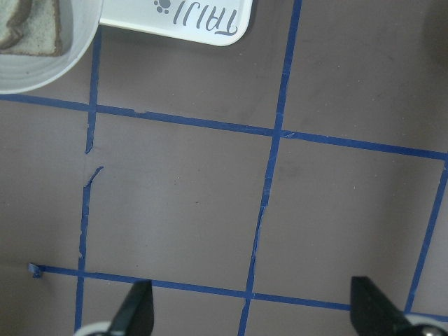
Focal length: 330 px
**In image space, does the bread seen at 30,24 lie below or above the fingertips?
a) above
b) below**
a)

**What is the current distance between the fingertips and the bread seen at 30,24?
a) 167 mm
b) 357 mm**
b)

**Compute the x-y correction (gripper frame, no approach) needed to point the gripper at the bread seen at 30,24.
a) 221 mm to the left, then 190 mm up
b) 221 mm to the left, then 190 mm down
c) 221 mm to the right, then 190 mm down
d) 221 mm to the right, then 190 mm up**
a)

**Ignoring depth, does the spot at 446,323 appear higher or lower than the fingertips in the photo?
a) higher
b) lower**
b)

